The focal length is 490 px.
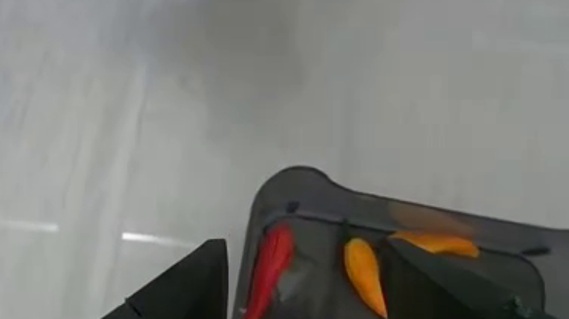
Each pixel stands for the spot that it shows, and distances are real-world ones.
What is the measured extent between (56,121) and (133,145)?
46mm

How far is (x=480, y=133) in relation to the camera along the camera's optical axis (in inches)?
12.40

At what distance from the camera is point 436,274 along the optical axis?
85 millimetres

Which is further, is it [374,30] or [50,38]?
[374,30]

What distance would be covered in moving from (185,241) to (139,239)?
0.025m

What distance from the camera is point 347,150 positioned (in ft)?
0.982

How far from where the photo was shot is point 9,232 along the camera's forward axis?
0.257m

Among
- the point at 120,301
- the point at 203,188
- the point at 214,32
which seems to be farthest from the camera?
the point at 214,32

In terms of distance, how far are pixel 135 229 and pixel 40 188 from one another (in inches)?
2.28

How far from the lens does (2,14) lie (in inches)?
11.27

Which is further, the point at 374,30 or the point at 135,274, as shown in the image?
the point at 374,30

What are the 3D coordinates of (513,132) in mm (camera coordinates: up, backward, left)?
(17, -319, -144)

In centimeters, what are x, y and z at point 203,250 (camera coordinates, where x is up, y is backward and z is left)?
(-1.8, -9.8, 1.7)

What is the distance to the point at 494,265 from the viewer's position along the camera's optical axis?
29.3 centimetres

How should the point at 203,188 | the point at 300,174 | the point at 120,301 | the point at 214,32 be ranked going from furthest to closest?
the point at 214,32
the point at 203,188
the point at 120,301
the point at 300,174

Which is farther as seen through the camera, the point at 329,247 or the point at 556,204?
the point at 556,204

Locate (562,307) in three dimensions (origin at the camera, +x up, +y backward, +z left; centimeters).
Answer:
(-8.5, -28.4, -15.9)

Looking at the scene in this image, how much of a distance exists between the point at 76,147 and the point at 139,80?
0.054m

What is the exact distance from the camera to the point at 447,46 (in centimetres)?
32.6

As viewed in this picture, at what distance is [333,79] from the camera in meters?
0.309

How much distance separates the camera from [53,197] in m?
0.266

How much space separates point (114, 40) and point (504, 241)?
0.256 m
